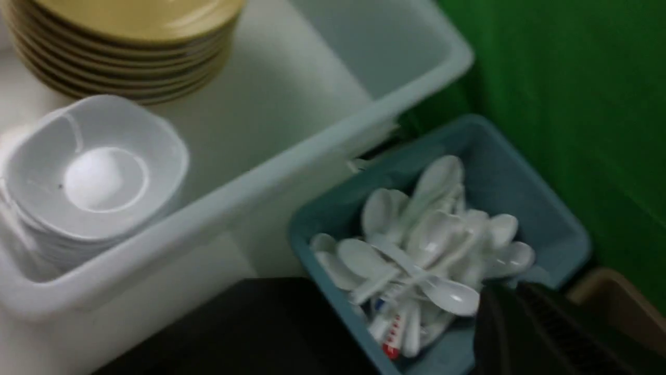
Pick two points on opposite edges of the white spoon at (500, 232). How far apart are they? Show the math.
Physical size ≈ 3.0 cm
Edge pixels: (490, 232), (516, 232)
Size in pixels = 516 - 490 = 26 px
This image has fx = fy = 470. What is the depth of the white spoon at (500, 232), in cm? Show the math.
Depth = focal length · physical size / size in pixels = 470 · 3.0 / 26 = 54.2 cm
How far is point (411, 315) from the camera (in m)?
0.468
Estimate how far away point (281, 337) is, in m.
0.475
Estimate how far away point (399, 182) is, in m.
0.498
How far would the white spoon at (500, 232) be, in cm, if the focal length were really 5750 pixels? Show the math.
Depth = focal length · physical size / size in pixels = 5750 · 3.0 / 26 = 663.5 cm
